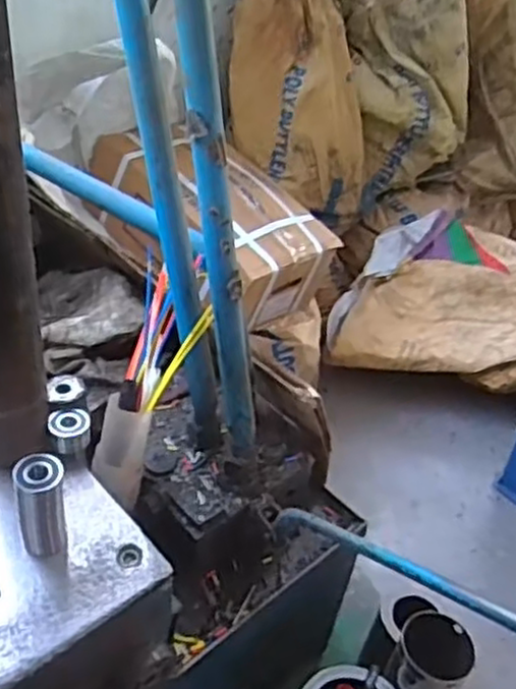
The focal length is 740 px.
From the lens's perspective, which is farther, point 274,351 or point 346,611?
point 274,351

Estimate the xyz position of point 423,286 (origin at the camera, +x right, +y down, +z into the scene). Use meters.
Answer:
(0.317, -0.112, 1.431)

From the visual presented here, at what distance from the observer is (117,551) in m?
0.568

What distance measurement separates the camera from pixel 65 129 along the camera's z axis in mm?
1164

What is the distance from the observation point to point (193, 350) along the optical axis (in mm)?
708

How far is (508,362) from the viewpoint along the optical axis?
4.334ft

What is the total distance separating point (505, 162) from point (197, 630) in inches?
49.06

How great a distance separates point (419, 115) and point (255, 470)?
94.2 cm

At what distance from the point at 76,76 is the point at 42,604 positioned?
851 millimetres

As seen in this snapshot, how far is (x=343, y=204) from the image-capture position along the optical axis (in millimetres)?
1378

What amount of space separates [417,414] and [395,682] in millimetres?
622

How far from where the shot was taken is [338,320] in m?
1.390

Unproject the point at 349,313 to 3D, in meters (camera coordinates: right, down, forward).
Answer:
(0.171, -0.058, 1.388)

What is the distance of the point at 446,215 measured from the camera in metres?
1.499

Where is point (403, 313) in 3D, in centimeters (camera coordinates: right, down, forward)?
(27.0, -5.7, 138.9)

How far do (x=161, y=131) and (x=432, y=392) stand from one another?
0.945m

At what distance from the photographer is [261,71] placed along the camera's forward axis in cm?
128.7

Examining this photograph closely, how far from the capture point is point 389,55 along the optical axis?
4.610 feet

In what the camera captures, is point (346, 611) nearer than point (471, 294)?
Yes

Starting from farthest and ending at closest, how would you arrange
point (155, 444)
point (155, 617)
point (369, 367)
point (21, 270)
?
1. point (369, 367)
2. point (155, 444)
3. point (155, 617)
4. point (21, 270)

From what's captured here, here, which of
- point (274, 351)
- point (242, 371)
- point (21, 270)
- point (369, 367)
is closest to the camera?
point (21, 270)

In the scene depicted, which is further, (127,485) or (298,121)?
(298,121)

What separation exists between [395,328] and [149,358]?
767 millimetres
